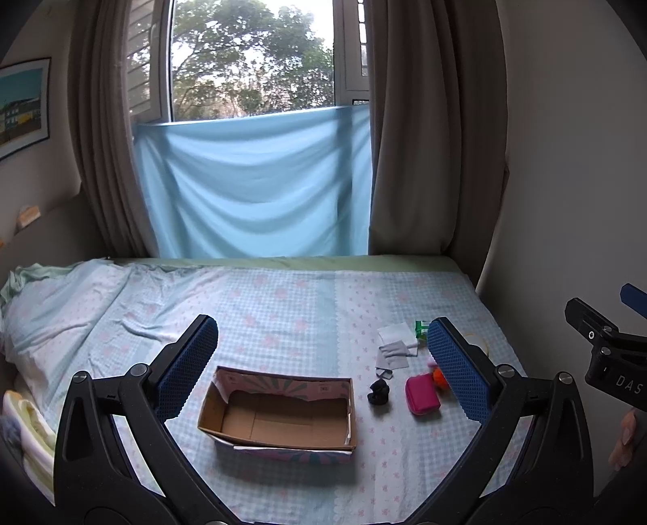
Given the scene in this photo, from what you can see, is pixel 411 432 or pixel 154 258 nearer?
pixel 411 432

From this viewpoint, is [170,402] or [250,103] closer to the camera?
[170,402]

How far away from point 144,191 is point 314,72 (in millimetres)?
1102

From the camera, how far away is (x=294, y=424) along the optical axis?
470 mm

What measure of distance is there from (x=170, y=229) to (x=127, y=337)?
0.783 metres

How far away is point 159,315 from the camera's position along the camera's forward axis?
759 mm

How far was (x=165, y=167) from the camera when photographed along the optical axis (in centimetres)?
108.6

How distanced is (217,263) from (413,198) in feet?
2.870

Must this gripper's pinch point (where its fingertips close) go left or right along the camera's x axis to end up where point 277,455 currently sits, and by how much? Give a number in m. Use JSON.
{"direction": "left", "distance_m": 0.094}

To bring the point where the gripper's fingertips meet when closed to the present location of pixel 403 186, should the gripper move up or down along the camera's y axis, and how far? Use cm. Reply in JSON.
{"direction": "up", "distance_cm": 27.5}

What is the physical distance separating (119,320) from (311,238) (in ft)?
3.319

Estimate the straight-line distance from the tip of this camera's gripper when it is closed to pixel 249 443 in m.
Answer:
0.429

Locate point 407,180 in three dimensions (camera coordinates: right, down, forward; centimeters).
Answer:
(32.3, -26.0, 90.7)

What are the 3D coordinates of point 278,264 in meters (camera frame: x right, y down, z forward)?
(-0.192, 0.070, 1.039)

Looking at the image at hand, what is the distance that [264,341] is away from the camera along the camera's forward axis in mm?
696

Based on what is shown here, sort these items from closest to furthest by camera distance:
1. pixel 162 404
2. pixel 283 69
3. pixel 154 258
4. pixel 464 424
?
pixel 162 404, pixel 464 424, pixel 283 69, pixel 154 258

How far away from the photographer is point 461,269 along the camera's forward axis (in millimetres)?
1052

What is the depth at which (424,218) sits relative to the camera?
0.958 m

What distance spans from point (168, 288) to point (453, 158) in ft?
4.156

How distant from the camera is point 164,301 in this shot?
826mm

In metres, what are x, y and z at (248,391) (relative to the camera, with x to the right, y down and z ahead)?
(-0.189, 0.364, 0.532)

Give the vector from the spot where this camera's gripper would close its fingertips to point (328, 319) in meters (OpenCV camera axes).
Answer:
(0.015, 0.194, 0.639)

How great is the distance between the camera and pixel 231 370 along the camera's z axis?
1.649ft

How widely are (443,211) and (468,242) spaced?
215 millimetres

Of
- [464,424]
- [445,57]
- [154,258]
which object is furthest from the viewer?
[154,258]

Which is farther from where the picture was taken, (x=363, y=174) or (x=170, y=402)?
(x=363, y=174)

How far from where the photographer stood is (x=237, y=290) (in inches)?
35.20
